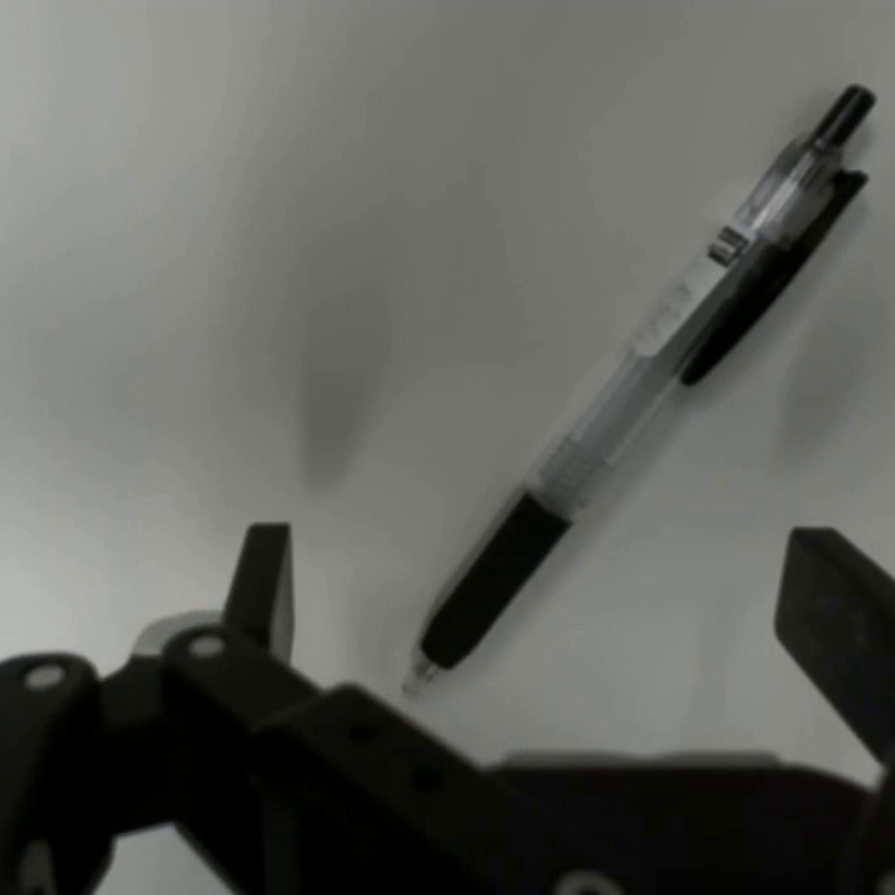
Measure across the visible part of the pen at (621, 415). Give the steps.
Real size ≈ 12.7 cm
Edge pixels: (409, 672), (843, 147)
Size in the image = √((843 - 409)² + (672 - 147)²) = 681 px
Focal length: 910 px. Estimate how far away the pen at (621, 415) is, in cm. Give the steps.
Depth = focal length · real size / size in the image = 910 · 12.7 / 681 = 17.0 cm
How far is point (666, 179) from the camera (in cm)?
15.7
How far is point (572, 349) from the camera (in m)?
0.167
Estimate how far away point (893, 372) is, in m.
0.175
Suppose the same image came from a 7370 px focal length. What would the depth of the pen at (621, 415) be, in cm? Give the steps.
Depth = focal length · real size / size in the image = 7370 · 12.7 / 681 = 137.4 cm
